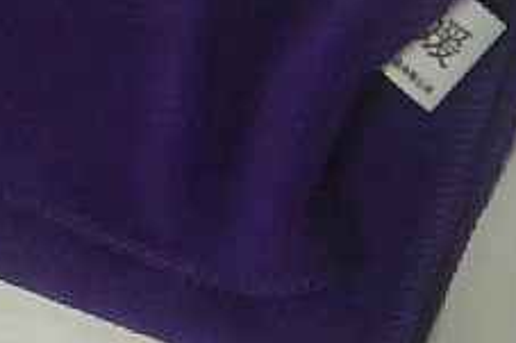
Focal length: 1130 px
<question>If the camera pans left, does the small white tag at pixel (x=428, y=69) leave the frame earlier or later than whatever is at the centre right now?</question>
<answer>Earlier.</answer>
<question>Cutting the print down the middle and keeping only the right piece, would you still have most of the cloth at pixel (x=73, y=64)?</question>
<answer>No.</answer>
